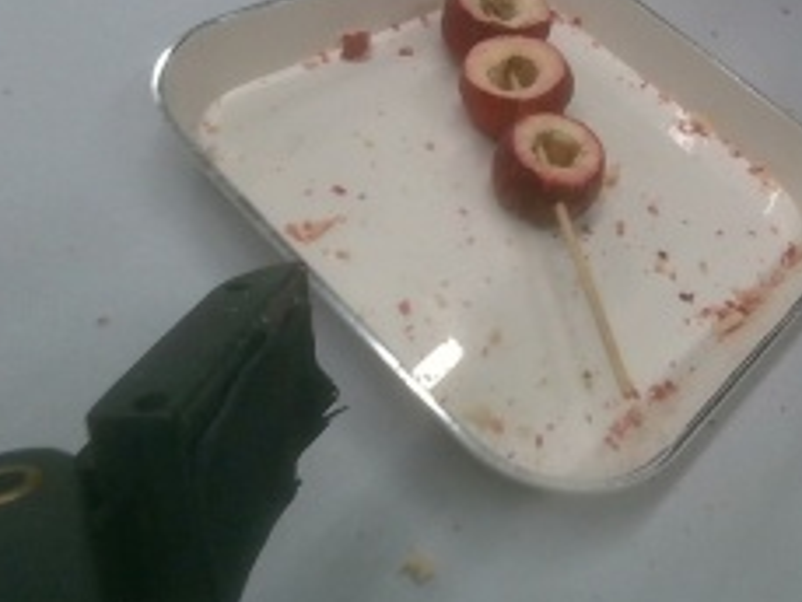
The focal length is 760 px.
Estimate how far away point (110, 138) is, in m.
0.182
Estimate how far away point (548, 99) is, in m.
0.199
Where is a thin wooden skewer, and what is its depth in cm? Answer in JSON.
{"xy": [562, 218], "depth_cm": 18.7}
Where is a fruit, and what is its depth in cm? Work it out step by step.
Position in the image: (516, 82)
Opposite edges: (465, 100), (562, 59)
Apparent size = sqrt((562 - 465)^2 + (100 - 59)^2) = 105 px
Actual size: about 2.9 cm
Depth = focal length * actual size / apparent size = 760 * 2.9 / 105 = 21.0 cm
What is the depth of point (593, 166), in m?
0.189
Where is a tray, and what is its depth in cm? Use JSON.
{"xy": [337, 145], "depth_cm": 19.6}
